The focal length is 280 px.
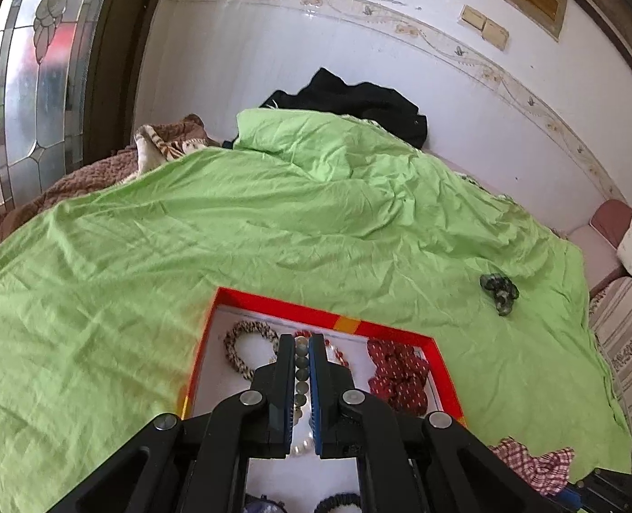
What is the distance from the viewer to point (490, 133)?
71.5 cm

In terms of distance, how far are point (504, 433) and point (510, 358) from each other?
0.165 metres

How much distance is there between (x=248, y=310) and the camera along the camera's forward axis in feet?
0.870

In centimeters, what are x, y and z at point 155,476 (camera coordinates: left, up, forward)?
(3.7, -5.0, 4.1)

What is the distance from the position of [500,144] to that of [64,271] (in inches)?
43.01

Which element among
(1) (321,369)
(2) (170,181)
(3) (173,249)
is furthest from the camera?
(2) (170,181)

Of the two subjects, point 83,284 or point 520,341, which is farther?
point 520,341

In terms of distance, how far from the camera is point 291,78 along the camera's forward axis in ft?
2.414

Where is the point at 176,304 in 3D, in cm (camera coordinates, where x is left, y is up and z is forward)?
(13.2, -4.5, 23.9)

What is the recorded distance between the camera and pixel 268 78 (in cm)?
74.0

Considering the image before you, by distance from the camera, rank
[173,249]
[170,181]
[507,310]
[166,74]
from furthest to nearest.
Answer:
[166,74] → [507,310] → [170,181] → [173,249]

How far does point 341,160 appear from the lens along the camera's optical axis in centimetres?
55.4

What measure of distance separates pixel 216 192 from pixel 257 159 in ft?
0.426

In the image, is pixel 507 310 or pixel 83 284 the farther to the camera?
pixel 507 310

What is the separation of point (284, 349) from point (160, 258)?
0.231 meters

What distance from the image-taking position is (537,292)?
0.580m

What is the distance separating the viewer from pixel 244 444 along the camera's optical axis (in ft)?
0.206

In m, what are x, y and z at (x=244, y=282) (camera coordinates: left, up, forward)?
(0.080, -0.029, 0.303)

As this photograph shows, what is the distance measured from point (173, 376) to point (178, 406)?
0.028 meters

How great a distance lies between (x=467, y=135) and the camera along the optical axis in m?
0.736

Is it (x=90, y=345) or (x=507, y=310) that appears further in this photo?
(x=507, y=310)

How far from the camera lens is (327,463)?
0.175m

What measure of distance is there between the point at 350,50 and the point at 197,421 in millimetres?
909
